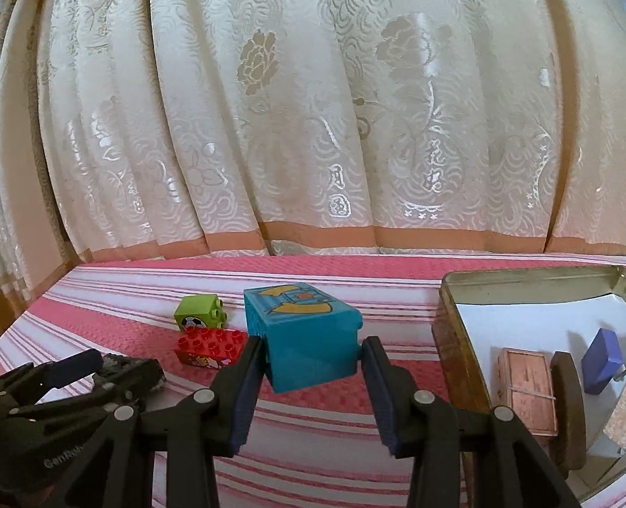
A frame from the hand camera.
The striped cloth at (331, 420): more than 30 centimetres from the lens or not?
no

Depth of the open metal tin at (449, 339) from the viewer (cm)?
approximately 17.4 centimetres

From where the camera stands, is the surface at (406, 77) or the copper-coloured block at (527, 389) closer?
the copper-coloured block at (527, 389)

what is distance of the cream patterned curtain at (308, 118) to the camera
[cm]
approximately 28.7 centimetres

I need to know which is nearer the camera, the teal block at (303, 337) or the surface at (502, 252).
the teal block at (303, 337)

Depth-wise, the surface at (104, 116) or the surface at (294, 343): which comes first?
the surface at (294, 343)

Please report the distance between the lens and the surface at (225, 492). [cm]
approximately 11.3 centimetres

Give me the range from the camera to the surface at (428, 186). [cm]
approximately 31.1 centimetres

